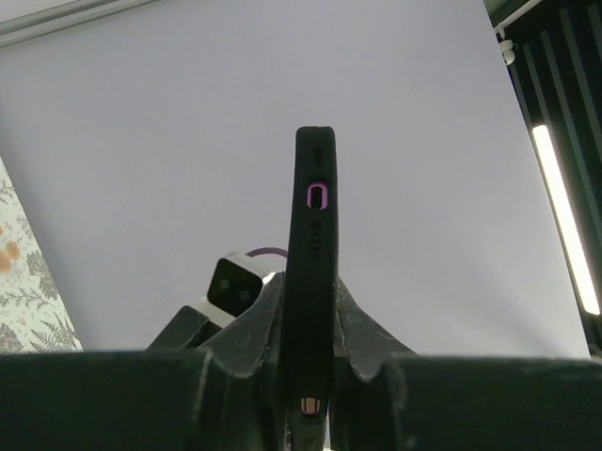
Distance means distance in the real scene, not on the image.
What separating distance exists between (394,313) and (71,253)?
62.0cm

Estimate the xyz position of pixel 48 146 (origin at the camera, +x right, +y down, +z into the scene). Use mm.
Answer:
(-452, -142, 737)

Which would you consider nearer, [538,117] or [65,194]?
[65,194]

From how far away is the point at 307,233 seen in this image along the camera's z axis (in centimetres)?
10.2

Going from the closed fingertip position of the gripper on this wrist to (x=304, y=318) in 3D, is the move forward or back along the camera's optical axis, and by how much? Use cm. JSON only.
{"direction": "back", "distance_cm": 5.7}

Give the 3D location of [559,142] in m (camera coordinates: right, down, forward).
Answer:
(1.466, -0.472, 2.229)

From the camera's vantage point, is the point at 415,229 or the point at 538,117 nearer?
the point at 415,229

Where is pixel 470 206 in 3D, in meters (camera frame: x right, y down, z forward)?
(0.341, -0.039, 0.796)

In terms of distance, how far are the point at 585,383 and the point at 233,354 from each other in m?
0.057

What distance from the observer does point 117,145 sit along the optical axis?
29.44 inches

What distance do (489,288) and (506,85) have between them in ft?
1.350

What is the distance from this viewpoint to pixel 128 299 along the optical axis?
0.760 meters

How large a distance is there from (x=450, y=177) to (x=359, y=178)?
18.2cm

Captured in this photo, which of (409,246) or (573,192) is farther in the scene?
(573,192)

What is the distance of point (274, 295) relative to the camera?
11.4cm

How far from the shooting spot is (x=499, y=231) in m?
0.804

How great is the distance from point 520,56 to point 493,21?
0.266m

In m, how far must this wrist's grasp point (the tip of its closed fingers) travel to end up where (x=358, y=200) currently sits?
0.646

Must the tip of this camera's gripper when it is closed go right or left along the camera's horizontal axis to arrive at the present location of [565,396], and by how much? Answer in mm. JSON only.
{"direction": "right", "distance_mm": 18}

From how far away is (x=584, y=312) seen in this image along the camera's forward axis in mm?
2500

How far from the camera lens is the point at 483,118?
0.790 m

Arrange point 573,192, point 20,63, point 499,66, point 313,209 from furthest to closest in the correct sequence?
point 573,192, point 499,66, point 20,63, point 313,209

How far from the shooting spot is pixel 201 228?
2.516 feet

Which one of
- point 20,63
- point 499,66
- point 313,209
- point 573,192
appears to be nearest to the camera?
point 313,209

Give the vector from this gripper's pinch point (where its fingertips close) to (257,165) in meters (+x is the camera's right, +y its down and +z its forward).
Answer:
(-0.085, -0.133, 0.619)

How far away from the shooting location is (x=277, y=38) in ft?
2.486

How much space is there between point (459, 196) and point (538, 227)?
0.184 meters
